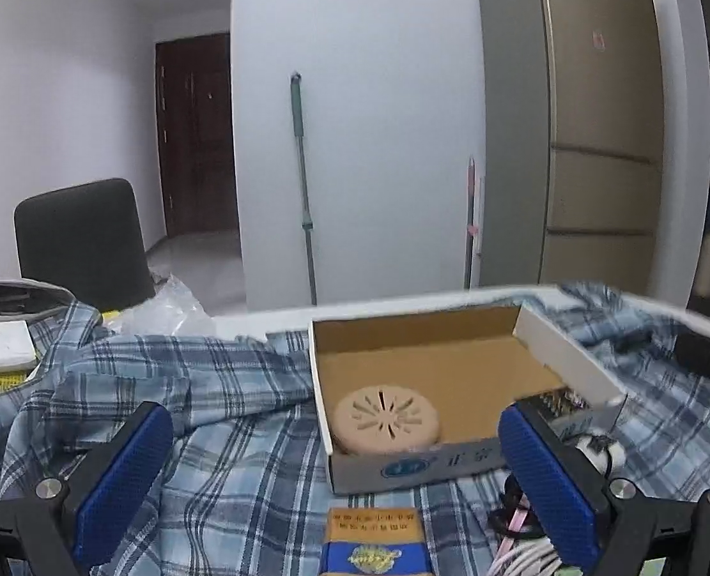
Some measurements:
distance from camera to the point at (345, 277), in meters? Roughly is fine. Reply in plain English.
From the viewpoint of this photo, the point at (345, 277) is 1.5 m away.
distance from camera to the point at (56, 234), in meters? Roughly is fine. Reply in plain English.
From the viewpoint of this photo, the point at (56, 234) is 0.8 m away.
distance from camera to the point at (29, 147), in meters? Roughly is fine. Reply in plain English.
From the viewpoint of this photo, the point at (29, 147) is 1.5 m away.
